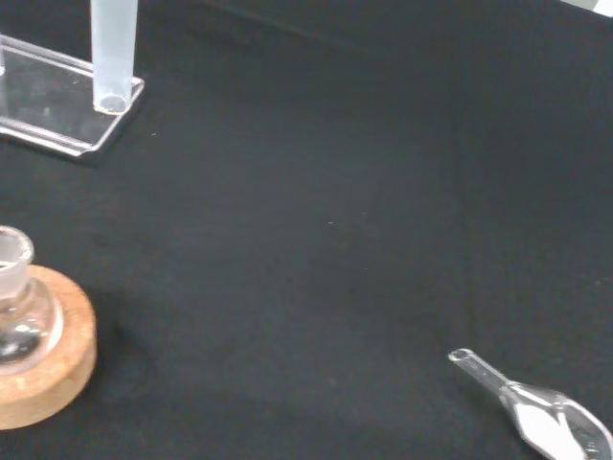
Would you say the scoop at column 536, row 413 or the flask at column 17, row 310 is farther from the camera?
the scoop
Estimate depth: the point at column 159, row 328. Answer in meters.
0.332 meters
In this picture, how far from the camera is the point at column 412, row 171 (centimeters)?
49.2 centimeters
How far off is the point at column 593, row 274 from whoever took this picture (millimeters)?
461 millimeters
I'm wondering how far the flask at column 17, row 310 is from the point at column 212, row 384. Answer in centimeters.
10.7 centimeters
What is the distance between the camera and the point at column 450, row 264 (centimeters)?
42.8 centimeters
